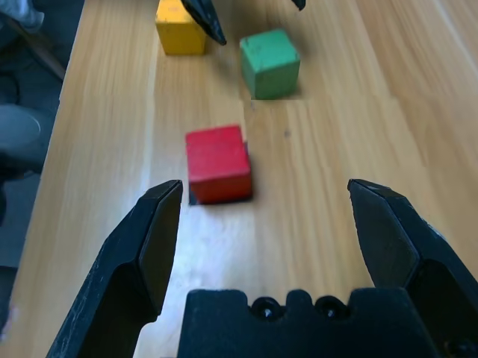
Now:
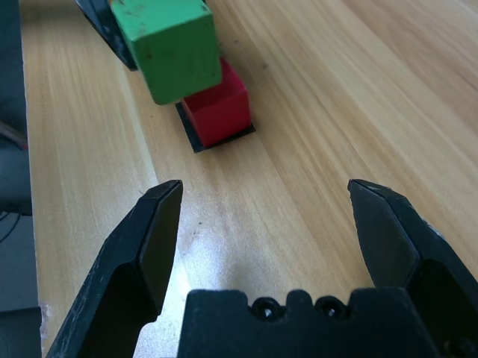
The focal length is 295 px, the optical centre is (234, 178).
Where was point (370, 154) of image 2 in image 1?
[352, 267]
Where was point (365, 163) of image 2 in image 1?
[343, 275]
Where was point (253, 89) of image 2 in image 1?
[266, 156]
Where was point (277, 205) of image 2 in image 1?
[243, 287]
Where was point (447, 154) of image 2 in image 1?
hidden
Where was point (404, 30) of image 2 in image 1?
[443, 139]
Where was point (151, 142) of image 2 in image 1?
[153, 179]
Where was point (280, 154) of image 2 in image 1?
[266, 235]
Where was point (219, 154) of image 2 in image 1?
[210, 214]
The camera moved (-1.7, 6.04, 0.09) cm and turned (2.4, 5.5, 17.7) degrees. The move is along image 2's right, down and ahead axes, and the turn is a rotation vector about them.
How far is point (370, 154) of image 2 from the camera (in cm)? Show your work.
In image 1: (352, 267)
Lens distortion: small
Without the rotation = (352, 267) rotated by (-2.4, -5.5, -17.7) degrees = (344, 242)
Parallax in y = 242 - 154 = 88 px
Pixels from centre = 242 - 178 = 64 px
Depth = (focal length · move down - pixels from centre · move ahead) / parallax = (295 · 6.04 - 64 · 0.09) / 88 = (1781.8 - 5.76) / 88 = 1776.04 / 88 = 20.2 cm
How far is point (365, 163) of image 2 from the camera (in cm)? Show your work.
In image 1: (343, 275)
Lens distortion: small
Without the rotation = (343, 275) rotated by (-2.4, -5.5, -17.7) degrees = (339, 252)
Parallax in y = 252 - 163 = 89 px
Pixels from centre = 252 - 178 = 74 px
Depth = (focal length · move down - pixels from centre · move ahead) / parallax = (295 · 6.04 - 74 · 0.09) / 89 = (1781.8 - 6.66) / 89 = 1775.14 / 89 = 19.9 cm
